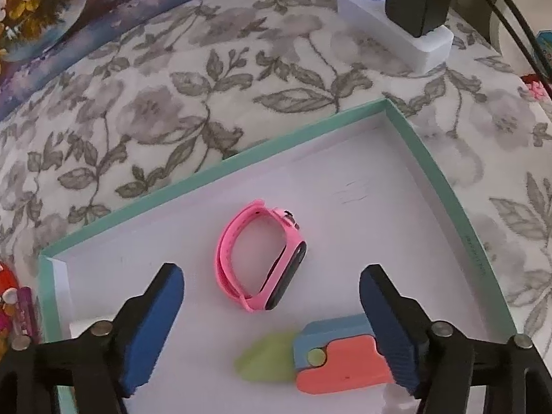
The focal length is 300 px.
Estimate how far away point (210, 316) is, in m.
0.179
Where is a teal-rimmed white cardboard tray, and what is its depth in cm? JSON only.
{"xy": [497, 312], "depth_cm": 12.7}
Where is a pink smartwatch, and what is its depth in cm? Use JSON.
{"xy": [264, 300], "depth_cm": 15.7}
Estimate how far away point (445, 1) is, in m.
0.173
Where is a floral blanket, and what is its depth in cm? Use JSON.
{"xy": [248, 62], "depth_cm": 26.1}
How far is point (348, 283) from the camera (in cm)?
17.1
